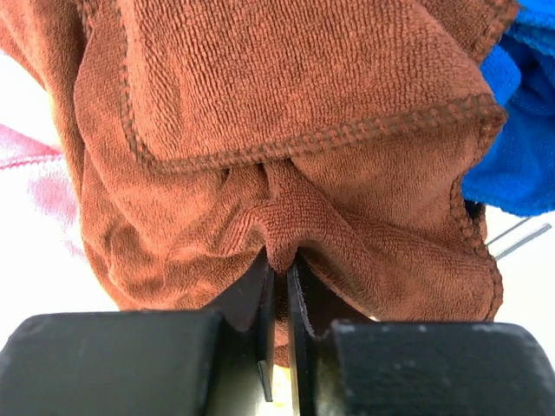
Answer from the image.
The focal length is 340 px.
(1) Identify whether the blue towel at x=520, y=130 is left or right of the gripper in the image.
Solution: Right
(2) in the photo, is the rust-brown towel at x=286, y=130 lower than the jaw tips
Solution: No
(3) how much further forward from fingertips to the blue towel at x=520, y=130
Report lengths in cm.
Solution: 4.7 cm
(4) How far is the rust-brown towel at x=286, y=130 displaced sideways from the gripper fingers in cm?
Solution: 0.2 cm right
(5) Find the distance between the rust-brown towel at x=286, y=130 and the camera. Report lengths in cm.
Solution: 10.0 cm
